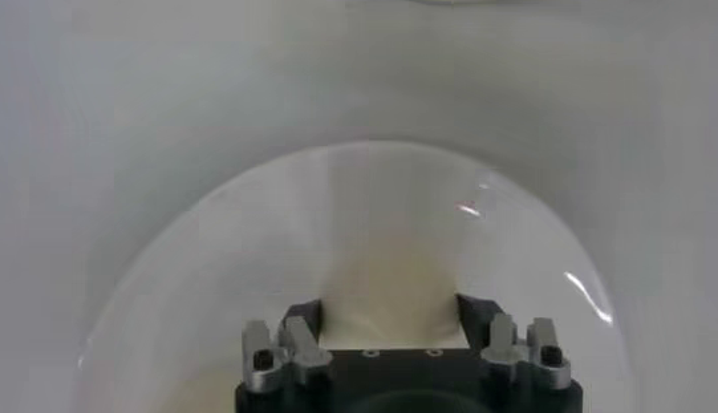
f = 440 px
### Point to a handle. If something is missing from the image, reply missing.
missing

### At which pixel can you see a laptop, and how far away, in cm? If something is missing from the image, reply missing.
missing

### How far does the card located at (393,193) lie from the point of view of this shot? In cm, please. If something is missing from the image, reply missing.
missing

